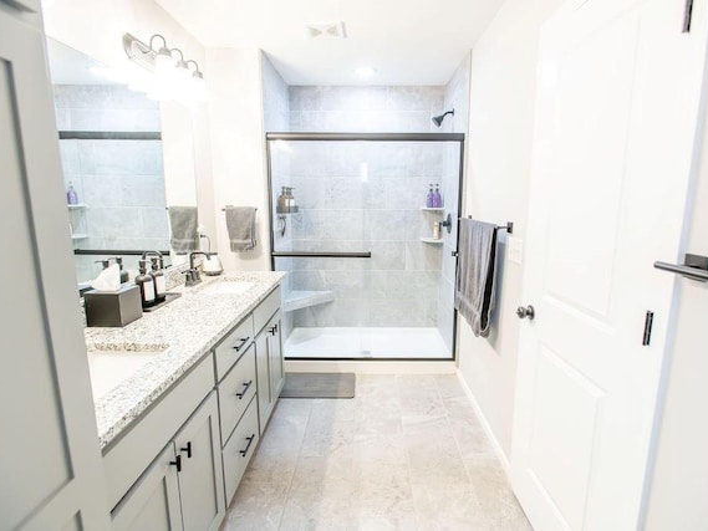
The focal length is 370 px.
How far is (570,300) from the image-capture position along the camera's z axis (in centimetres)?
130

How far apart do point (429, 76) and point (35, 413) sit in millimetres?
3529

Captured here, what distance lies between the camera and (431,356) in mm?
3200

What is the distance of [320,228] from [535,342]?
2595mm

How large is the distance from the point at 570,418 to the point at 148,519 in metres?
1.40

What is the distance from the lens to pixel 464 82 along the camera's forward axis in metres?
2.79

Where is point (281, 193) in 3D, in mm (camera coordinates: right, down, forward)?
(-651, -656, 3341)

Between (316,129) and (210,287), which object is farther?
(316,129)

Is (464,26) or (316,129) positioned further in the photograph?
(316,129)

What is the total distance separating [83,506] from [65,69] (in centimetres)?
167

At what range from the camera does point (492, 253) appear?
2.03 meters

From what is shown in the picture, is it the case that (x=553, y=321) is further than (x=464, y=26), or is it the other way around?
(x=464, y=26)

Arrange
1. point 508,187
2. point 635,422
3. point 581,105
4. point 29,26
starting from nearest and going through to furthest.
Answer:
point 29,26, point 635,422, point 581,105, point 508,187

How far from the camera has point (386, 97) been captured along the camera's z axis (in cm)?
361

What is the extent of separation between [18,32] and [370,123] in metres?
3.34

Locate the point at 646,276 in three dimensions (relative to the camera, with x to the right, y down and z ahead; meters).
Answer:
(0.79, 0.03, 0.96)

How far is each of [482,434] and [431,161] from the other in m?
2.53

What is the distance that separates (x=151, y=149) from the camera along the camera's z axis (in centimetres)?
206

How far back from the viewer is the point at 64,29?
1.53 metres

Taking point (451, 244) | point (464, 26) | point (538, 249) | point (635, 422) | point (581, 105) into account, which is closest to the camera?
point (635, 422)

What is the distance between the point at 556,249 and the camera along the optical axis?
4.52ft

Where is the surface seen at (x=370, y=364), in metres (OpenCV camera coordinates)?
(0.14, 0.87, 3.18)

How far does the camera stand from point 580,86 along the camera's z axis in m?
1.22
